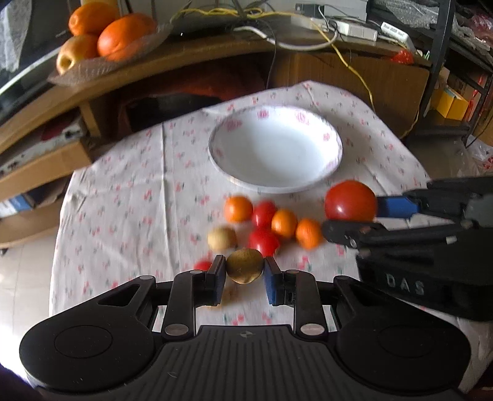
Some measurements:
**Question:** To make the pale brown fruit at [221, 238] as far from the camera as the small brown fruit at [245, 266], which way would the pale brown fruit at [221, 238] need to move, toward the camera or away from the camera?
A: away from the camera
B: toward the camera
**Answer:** B

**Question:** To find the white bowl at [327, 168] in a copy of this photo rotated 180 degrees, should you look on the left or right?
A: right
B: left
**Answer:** B

